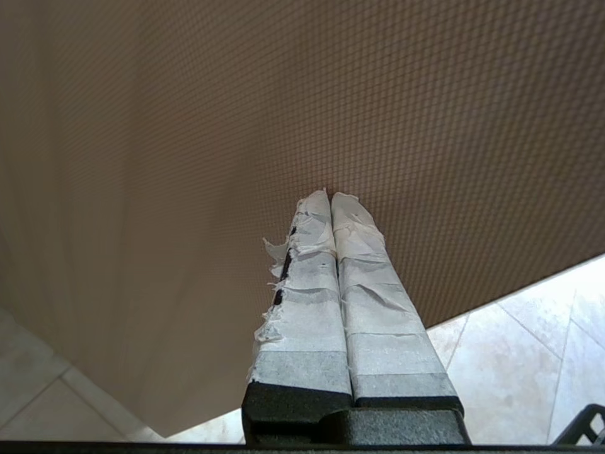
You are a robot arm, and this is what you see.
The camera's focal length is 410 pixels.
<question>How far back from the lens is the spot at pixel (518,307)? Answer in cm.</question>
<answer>Roughly 127.0 cm from the viewpoint.</answer>
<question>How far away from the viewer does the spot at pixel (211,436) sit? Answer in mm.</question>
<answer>It's 768 mm away.</answer>
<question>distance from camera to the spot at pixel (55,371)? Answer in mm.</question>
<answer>The spot at pixel (55,371) sits about 722 mm away.</answer>
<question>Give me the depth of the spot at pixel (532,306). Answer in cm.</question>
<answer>129.8 cm or so.</answer>
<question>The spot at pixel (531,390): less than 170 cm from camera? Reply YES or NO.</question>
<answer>YES</answer>
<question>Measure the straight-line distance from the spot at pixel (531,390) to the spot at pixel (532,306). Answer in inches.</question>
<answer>Around 10.9 in, point to point.</answer>
